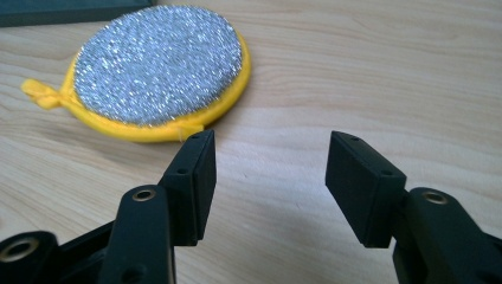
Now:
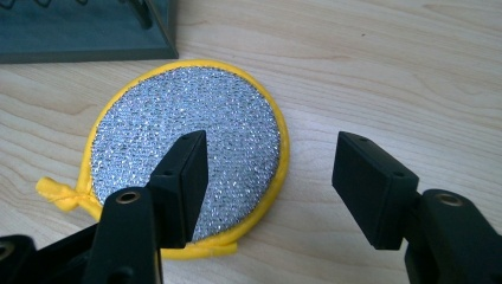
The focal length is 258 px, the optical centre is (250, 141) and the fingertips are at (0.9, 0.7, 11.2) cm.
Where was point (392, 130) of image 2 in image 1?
[337, 55]
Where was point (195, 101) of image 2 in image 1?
[171, 25]
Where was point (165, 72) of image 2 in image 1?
[145, 10]
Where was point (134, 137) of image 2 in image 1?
[115, 51]
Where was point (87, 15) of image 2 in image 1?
out of view
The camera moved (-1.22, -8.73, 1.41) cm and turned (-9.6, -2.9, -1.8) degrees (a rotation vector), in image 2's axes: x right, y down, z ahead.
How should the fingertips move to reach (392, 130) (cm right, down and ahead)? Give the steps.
In image 1: (337, 55)
Lens distortion: small
Corrected for the turn = (337, 55) rotated by (9.6, 2.9, 1.8) degrees = (363, 5)
Disparity in y = 5 - 130 = -125 px
Pixels from centre = 5 - 141 = -136 px
Depth = (focal length * move down - pixels from centre * move ahead) / disparity = (258 * (-8.73) - (-136) * 1.41) / (-125) = (-2252.34 - (-191.76)) / (-125) = -2060.58 / (-125) = 16.5 cm
Right of the camera = (x - centre x) * depth / focal length = (392 - 250) * 16.5 / 258 = 9.1 cm
Down from the camera = (y - centre y) * depth / focal length = (130 - 141) * 16.5 / 258 = -0.7 cm
From the fingertips = (right, down, depth) - fingertips = (9.1, -0.7, 16.5) - (0.9, 0.7, 11.2) = (8.2, -1.4, 5.3) cm
Is that point where the fingertips would close? no
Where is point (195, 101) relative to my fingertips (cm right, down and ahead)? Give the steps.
In image 1: (171, 25)
Lens distortion: small
Corrected for the turn = (171, 25) rotated by (9.6, 2.9, 1.8) degrees = (183, -32)
Disparity in y = -32 - 101 = -133 px
Pixels from centre = -32 - 141 = -173 px
Depth = (focal length * move down - pixels from centre * move ahead) / disparity = (258 * (-8.73) - (-173) * 1.41) / (-133) = (-2252.34 - (-243.93)) / (-133) = -2008.41 / (-133) = 15.1 cm
Right of the camera = (x - centre x) * depth / focal length = (195 - 250) * 15.1 / 258 = -3.2 cm
Down from the camera = (y - centre y) * depth / focal length = (101 - 141) * 15.1 / 258 = -2.3 cm
From the fingertips = (right, down, depth) - fingertips = (-3.2, -2.3, 15.1) - (0.9, 0.7, 11.2) = (-4.1, -3.0, 3.9) cm
Is that point where the fingertips would close? no
